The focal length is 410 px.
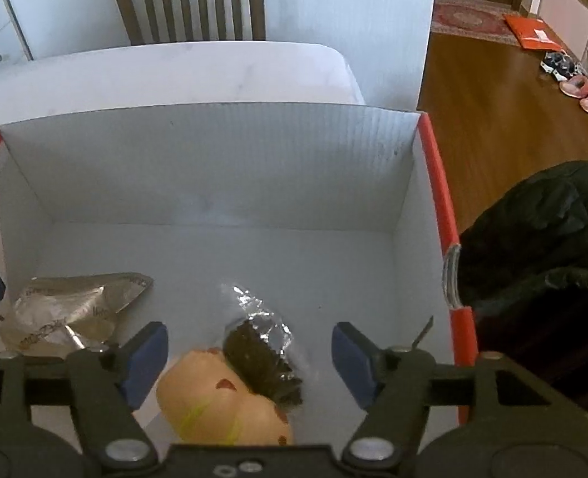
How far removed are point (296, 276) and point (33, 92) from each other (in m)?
0.43

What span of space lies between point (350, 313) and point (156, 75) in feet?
1.14

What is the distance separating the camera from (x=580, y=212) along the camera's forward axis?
337mm

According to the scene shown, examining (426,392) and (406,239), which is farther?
(406,239)

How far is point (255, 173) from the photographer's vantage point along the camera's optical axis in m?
0.25

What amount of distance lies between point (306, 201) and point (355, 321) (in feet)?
0.27

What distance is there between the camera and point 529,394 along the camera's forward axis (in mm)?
72

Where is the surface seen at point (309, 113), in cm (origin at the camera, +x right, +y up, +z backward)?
(0.9, 6.7, -21.5)

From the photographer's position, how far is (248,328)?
8.49 inches

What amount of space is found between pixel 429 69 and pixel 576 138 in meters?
0.76

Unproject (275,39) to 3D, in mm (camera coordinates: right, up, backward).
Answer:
(-44, 579, -1104)

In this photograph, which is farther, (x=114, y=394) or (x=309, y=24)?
(x=309, y=24)

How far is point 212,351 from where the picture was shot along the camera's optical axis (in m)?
0.21

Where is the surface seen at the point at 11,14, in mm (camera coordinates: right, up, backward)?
(-886, 730, -952)

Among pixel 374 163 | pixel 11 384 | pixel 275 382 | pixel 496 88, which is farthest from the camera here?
pixel 496 88

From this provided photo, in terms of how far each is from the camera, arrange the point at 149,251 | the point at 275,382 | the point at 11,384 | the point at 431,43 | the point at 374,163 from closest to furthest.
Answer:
the point at 11,384
the point at 275,382
the point at 374,163
the point at 149,251
the point at 431,43

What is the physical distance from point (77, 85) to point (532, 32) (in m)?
2.54

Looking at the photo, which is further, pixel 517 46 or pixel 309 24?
pixel 517 46

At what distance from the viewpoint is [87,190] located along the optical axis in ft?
0.88

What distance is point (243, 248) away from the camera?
284mm

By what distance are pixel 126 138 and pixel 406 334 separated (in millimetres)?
202

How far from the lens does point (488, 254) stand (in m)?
0.45

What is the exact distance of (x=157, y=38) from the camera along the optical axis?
106.7 cm
